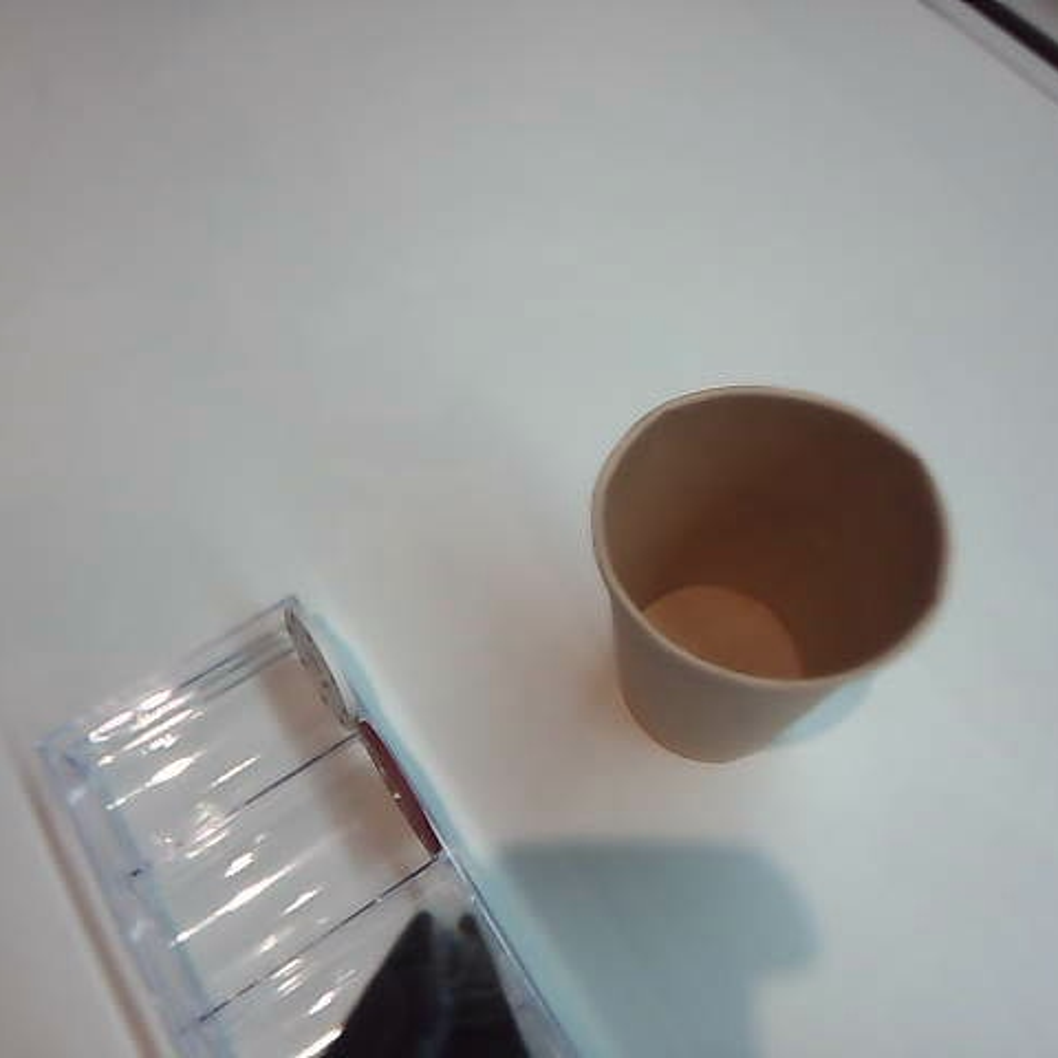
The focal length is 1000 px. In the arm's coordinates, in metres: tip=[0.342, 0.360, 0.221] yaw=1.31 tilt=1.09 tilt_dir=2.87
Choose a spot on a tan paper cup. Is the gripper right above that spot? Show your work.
Tan paper cup: pixel (772, 530)
Going straight down, the gripper lands at: (487, 1045)
Offset right in the image ≈ 0.071 m
Offset up in the image ≈ 0.121 m
Image right, in the arm's axes = (cos(yaw), sin(yaw)) = (cos(1.31), sin(1.31)) = (0.258, 0.966)
Image up, in the arm's axes = (-sin(yaw), cos(yaw)) = (-0.966, 0.258)
Move = offset right × image right + offset up × image up = 0.071 × (0.258, 0.966) + 0.121 × (-0.966, 0.258) = (-0.099, 0.100) m
Goal = tip + move = (0.342, 0.360) + (-0.099, 0.100) = (0.243, 0.460) m
Length of the move = √((-0.099)² + 0.100²) = 0.141 m
Lined up (within 0.02 m)? 0.141 ≥ 0.02, so no
